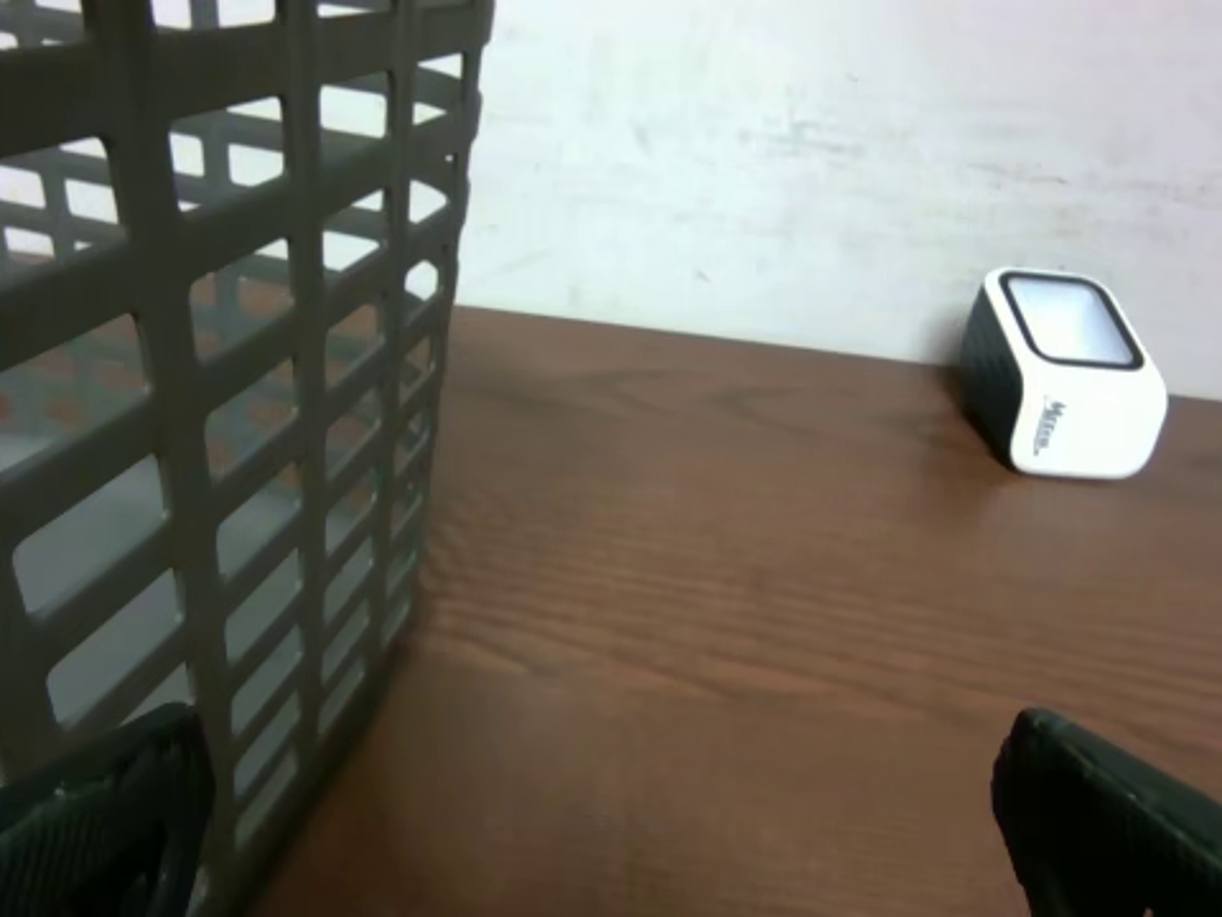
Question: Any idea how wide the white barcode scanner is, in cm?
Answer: 11.8 cm.

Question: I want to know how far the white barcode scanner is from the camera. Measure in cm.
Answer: 45.5 cm.

